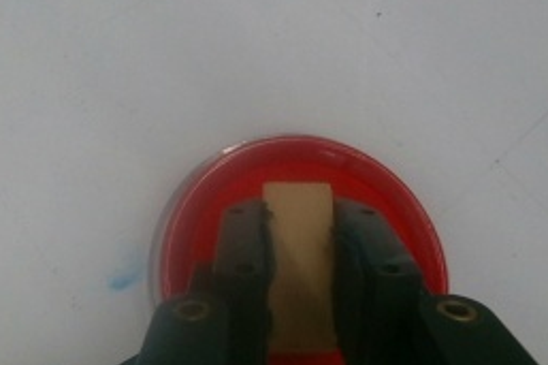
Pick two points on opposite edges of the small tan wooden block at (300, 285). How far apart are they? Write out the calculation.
Real size ≈ 3.6 cm
Edges: (297, 183), (303, 350)
Size in pixels = √((303 - 297)² + (350 - 183)²) = 167 px
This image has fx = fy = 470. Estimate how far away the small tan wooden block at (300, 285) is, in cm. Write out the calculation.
Depth = focal length × real size / size in pixels = 470 × 3.6 / 167 = 10.1 cm
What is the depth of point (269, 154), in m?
0.13
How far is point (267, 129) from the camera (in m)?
0.15
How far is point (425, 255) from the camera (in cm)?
12.7
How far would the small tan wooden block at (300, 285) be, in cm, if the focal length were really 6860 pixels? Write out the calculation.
Depth = focal length × real size / size in pixels = 6860 × 3.6 / 167 = 147.9 cm
